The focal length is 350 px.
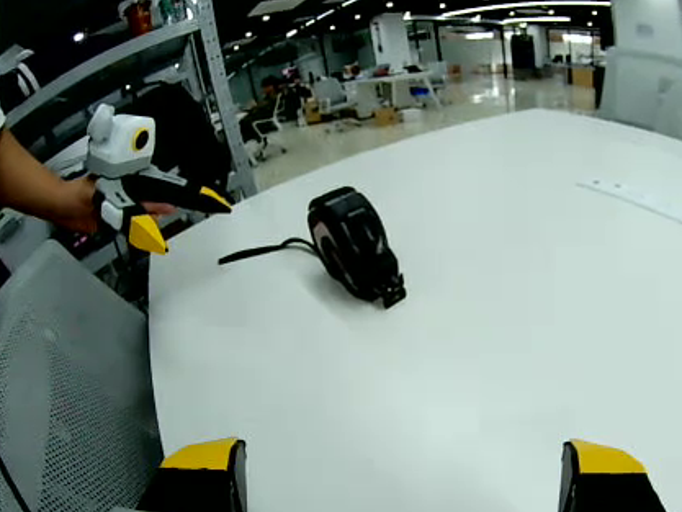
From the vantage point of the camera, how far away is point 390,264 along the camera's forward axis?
28.6 centimetres

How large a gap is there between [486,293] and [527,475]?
0.501 feet

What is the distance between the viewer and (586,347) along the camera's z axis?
185mm

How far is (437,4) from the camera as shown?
4.811 m

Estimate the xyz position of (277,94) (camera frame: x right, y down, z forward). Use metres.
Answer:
(-1.181, -2.740, 5.423)

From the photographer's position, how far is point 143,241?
0.289m

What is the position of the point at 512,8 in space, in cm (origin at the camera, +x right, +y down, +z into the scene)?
(274.6, -446.0, 441.4)

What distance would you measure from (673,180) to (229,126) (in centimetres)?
116.9

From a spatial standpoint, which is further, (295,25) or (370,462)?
(295,25)

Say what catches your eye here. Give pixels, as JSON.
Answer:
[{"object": "grey mesh chair", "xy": [25, 396]}]

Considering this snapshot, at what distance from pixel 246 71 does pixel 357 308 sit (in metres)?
6.391

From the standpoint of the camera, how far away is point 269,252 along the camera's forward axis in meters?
0.430

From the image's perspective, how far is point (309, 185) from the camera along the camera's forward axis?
0.633 metres

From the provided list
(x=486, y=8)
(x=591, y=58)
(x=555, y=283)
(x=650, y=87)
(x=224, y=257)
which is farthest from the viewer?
(x=486, y=8)

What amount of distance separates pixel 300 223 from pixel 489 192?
0.263 metres

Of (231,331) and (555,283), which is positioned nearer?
(555,283)

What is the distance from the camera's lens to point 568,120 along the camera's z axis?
673 mm

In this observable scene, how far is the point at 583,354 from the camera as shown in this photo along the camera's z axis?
18.2 centimetres
